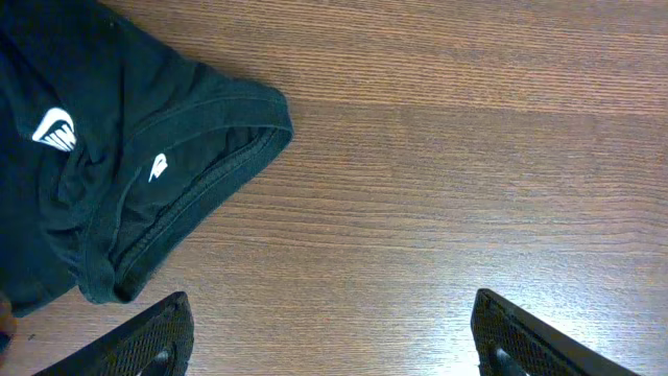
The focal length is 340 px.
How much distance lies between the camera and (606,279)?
0.259m

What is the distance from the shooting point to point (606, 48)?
0.810 feet

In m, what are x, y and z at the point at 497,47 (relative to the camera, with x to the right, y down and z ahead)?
(0.117, -0.101, 0.242)

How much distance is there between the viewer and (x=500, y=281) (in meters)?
0.254

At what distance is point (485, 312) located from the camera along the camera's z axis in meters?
0.088

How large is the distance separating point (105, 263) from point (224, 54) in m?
0.159

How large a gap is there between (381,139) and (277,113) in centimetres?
7.5

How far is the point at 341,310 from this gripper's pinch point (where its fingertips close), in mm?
162

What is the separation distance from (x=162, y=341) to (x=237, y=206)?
163 mm

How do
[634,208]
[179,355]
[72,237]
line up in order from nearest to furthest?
1. [179,355]
2. [72,237]
3. [634,208]

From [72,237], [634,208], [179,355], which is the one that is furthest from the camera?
[634,208]

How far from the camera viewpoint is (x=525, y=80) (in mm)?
245

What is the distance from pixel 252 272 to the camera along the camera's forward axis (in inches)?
9.52

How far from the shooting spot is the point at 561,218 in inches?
9.98

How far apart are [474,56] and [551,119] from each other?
7.4 centimetres

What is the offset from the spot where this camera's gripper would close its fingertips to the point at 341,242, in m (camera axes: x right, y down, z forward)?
(0.006, 0.005, 0.149)

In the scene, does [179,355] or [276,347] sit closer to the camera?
[179,355]

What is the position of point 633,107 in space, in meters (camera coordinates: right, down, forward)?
(0.223, -0.061, 0.251)

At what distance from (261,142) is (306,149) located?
0.106 feet

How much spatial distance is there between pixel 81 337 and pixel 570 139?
382mm

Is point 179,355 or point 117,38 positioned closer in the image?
point 179,355

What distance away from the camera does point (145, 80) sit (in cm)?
20.2

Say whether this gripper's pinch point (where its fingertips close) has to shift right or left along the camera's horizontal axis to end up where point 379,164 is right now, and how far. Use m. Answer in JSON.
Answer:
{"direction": "right", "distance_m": 0.033}

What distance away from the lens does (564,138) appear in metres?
0.249

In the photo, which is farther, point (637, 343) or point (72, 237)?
point (637, 343)

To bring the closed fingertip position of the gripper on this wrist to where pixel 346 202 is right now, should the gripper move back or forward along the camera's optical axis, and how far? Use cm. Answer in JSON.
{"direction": "forward", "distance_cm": 14.7}

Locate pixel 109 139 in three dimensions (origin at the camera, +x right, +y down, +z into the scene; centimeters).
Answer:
(-13.8, -3.0, 20.5)
